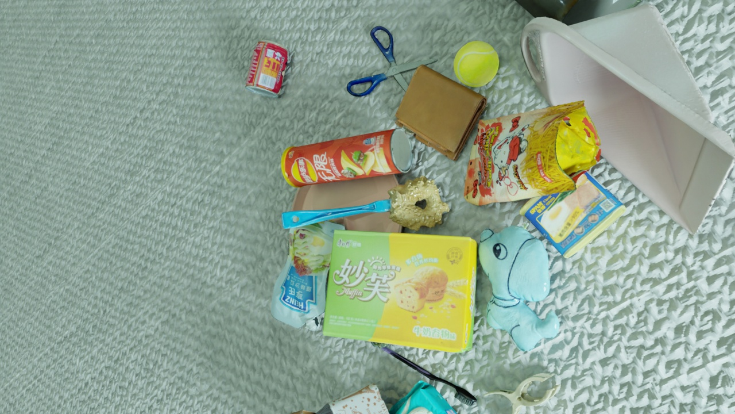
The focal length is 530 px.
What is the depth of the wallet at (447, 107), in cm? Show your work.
Edge pixels: (404, 94), (472, 130)
Physical size across the view ≈ 12.0 cm
Size in the image = sqrt((472 - 404)^2 + (130 - 94)^2) = 77 px
Distance = focal length * physical size / size in the image = 530 * 12.0 / 77 = 82.6 cm
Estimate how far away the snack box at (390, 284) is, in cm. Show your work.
Edge pixels: (326, 291), (475, 291)
Physical size across the view ≈ 21.6 cm
Size in the image = 475 - 326 = 149 px
Distance = focal length * physical size / size in the image = 530 * 21.6 / 149 = 76.8 cm
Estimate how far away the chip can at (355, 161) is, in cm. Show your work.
Edge pixels: (281, 166), (412, 149)
Physical size across the view ≈ 21.2 cm
Size in the image = sqrt((412 - 281)^2 + (166 - 149)^2) = 132 px
Distance = focal length * physical size / size in the image = 530 * 21.2 / 132 = 85.1 cm
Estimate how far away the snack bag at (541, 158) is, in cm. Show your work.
Edge pixels: (467, 167), (600, 140)
Physical size across the view ≈ 17.8 cm
Size in the image = sqrt((600 - 467)^2 + (167 - 140)^2) = 136 px
Distance = focal length * physical size / size in the image = 530 * 17.8 / 136 = 69.4 cm
